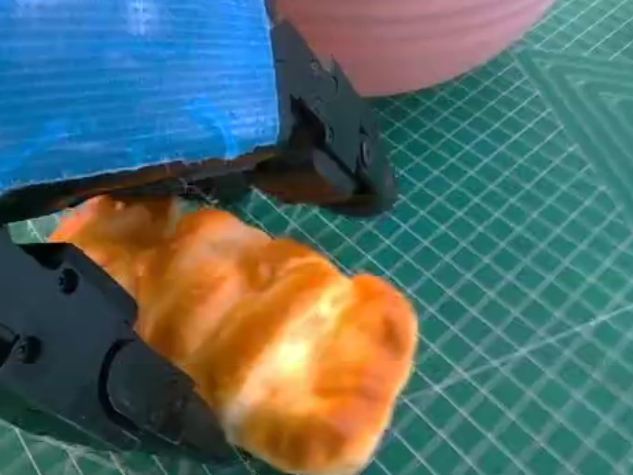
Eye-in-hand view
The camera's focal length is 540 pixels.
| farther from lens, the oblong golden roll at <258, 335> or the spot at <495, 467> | the spot at <495, 467> |
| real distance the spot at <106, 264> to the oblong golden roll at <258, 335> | 42 mm |
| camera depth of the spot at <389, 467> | 145 mm |
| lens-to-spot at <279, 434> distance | 117 mm |
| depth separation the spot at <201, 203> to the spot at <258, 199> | 44 mm |
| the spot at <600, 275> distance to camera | 180 mm |
